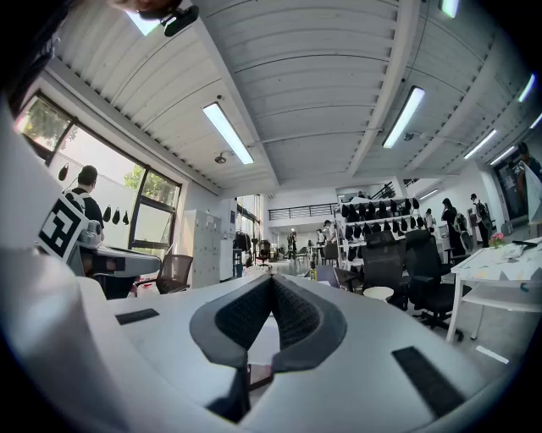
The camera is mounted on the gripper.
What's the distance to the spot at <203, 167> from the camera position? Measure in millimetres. 2750 millimetres.
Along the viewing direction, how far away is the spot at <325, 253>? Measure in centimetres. 317.1 centimetres.
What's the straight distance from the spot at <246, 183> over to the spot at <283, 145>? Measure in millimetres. 1766 millimetres.
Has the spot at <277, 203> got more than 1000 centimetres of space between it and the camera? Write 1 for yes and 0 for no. 0
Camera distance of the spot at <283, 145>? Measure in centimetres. 226.2 centimetres.
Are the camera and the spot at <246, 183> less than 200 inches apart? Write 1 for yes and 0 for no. 1
